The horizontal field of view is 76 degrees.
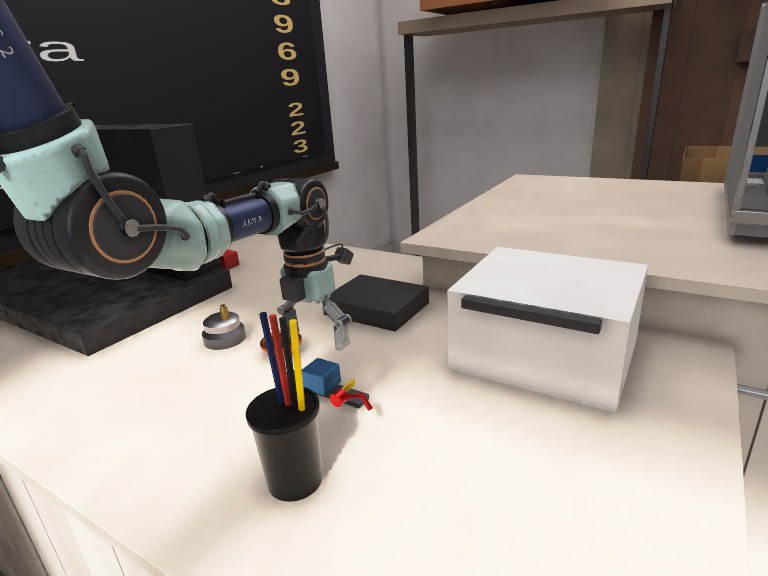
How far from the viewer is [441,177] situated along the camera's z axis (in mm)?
3728

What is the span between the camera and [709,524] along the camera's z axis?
0.638m

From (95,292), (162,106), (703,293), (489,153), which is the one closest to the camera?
(703,293)

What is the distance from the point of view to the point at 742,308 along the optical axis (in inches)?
39.41

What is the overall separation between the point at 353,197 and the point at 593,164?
1.644 metres

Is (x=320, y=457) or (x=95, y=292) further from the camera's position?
(x=95, y=292)

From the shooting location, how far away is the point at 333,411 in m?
0.905

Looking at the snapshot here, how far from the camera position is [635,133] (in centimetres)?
288.2

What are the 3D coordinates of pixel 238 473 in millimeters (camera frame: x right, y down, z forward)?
(-231, 294, 775)

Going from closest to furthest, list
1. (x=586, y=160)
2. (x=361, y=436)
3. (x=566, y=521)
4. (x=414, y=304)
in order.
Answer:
(x=566, y=521)
(x=361, y=436)
(x=414, y=304)
(x=586, y=160)

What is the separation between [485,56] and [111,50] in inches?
89.18

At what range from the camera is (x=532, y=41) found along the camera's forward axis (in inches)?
120.52

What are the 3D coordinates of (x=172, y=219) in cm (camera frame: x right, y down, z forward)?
(-21.4, -6.9, 49.4)

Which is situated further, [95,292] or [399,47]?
[399,47]

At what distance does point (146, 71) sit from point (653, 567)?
7.735 ft

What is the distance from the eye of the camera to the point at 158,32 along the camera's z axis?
209.0cm

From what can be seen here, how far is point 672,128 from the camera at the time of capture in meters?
2.661

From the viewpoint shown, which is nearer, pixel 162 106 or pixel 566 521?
pixel 566 521

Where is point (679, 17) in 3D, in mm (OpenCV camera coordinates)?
(1498, -1371, 2475)

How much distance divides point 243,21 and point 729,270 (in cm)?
240.6

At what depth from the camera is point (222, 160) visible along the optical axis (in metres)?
2.478

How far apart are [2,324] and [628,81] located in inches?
123.50

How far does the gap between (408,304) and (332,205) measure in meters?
2.343
